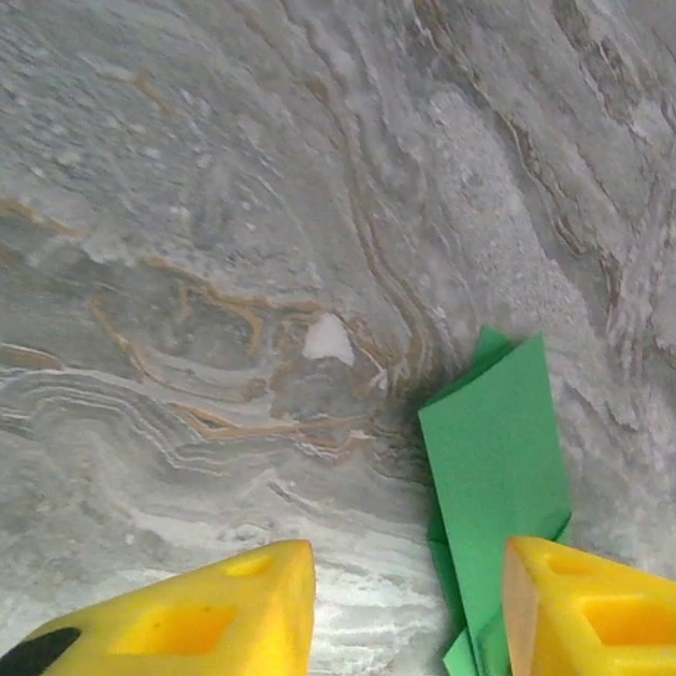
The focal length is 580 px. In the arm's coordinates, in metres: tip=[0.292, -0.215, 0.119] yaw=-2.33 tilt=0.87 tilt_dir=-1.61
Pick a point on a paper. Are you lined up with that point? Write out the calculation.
Paper: pixel (490, 432)
Going straight down, the gripper lands at: (173, 494)
Error right in the picture ≈ 0.124 m
Error up in the picture ≈ 0.014 m
Picture right, in the arm's axes = (cos(yaw), sin(yaw)) = (cos(-2.33), sin(-2.33)) = (-0.688, -0.725)
Picture up, in the arm's axes = (-sin(yaw), cos(yaw)) = (0.725, -0.688)
Move = error right * picture right + error up * picture up = 0.124 * (-0.688, -0.725) + 0.014 * (0.725, -0.688) = (-0.075, -0.100) m
Goal = tip + move = (0.292, -0.215) + (-0.075, -0.100) = (0.217, -0.315) m
Length of the move = sqrt((-0.075)^2 + (-0.100)^2) = 0.125 m
Lined up (within 0.02 m)? 0.125 >= 0.02, so no
